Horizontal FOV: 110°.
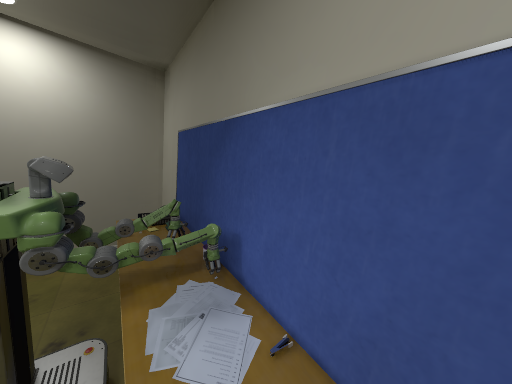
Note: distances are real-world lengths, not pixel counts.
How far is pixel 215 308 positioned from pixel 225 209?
1.804 ft

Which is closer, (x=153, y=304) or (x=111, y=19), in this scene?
(x=153, y=304)

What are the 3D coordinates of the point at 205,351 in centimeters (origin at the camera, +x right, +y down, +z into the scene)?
(-18.5, 58.4, 66.3)

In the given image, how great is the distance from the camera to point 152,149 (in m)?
2.656

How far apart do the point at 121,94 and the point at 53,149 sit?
99.9 centimetres

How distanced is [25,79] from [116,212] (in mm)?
1643

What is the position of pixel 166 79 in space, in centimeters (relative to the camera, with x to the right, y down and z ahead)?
(-124.2, -156.1, 251.3)

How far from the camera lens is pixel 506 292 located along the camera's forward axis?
1.120ft

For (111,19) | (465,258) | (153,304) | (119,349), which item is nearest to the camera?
(465,258)

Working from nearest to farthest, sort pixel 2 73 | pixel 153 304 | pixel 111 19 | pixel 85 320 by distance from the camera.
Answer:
pixel 153 304 < pixel 85 320 < pixel 111 19 < pixel 2 73

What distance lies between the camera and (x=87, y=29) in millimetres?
1817

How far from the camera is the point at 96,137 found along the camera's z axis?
226.4cm

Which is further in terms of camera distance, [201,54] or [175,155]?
[175,155]

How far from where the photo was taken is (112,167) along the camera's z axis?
2.413m

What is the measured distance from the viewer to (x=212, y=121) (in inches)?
51.71

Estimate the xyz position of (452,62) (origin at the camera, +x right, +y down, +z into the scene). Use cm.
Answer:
(42.2, -27.8, 38.9)

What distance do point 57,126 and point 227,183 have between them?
7.699 ft

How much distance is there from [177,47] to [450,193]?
100.82 inches

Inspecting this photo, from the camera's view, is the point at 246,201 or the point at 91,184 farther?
the point at 91,184

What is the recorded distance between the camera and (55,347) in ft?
4.277

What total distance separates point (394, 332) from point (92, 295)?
8.100 feet

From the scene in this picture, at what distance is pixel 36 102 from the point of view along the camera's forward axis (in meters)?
1.927

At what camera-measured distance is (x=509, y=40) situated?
13.07 inches
